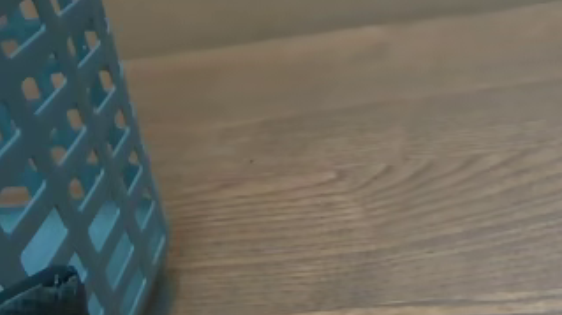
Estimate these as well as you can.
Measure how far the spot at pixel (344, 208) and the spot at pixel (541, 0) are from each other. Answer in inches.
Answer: Around 13.9 in, point to point.
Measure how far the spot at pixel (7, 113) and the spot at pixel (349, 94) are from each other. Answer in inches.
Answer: Around 12.6 in, point to point.
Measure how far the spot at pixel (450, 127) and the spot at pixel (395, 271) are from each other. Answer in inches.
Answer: Around 5.7 in, point to point.
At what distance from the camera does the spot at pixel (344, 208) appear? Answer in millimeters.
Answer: The depth is 381 mm.
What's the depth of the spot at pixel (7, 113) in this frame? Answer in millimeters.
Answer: Around 227 mm.
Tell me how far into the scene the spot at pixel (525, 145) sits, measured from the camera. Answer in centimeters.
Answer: 38.1 cm from the camera.
